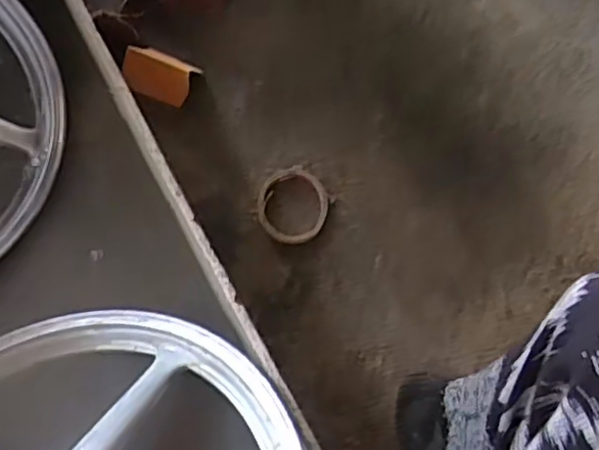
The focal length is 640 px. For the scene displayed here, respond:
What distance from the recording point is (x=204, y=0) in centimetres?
80.2

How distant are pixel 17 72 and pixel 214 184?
26.3cm

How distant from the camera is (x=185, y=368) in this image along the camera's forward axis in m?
0.613

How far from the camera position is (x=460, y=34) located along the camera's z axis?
0.844 meters

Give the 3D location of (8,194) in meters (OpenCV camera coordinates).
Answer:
(-0.323, -0.034, 0.708)

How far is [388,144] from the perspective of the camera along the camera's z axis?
77.9 cm

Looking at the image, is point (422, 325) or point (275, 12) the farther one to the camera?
point (275, 12)

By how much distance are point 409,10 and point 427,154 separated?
0.706 feet

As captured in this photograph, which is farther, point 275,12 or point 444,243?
point 275,12

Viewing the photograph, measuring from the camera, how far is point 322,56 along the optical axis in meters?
0.811

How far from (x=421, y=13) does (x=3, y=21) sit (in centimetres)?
52.1

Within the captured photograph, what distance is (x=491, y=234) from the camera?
74.0cm

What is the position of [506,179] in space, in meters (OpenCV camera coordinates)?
(0.249, -0.055, 0.770)

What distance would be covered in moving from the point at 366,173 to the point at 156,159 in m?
0.252

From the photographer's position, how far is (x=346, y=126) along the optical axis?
2.575ft

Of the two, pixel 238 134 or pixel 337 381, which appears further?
pixel 238 134

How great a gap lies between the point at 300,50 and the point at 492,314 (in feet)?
1.305

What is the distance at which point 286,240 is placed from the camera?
738 millimetres

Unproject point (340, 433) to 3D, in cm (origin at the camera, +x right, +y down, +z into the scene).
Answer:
(4.3, 21.7, 67.4)

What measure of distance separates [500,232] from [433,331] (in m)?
0.142

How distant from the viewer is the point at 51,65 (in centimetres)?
72.2
